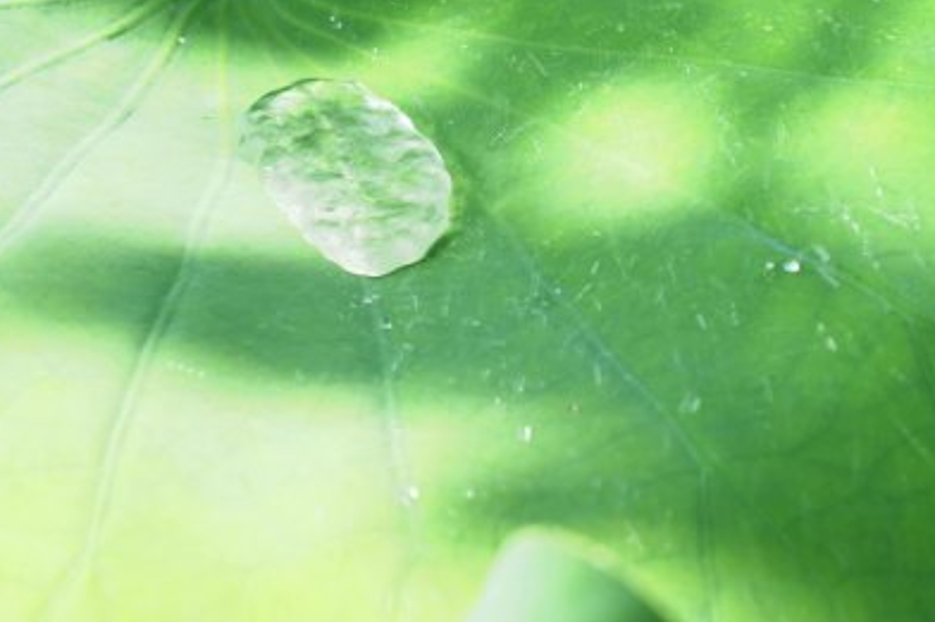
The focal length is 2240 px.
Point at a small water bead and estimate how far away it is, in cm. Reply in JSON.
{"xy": [349, 175], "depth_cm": 29.8}
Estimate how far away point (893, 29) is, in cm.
29.6
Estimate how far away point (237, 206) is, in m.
0.294
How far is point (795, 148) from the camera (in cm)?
29.0
